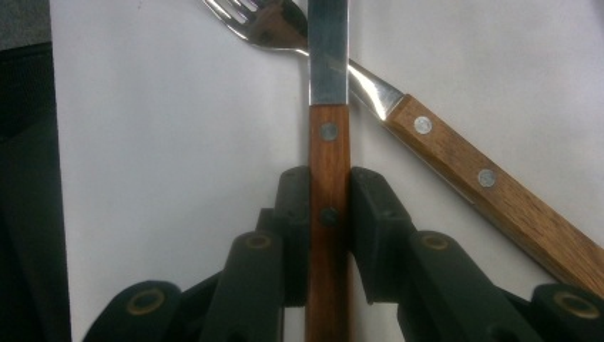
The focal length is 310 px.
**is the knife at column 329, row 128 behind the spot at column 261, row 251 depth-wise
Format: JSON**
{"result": true}

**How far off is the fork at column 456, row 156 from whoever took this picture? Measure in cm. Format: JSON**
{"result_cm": 10.1}

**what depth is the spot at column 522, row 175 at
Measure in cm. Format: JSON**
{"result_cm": 11.2}

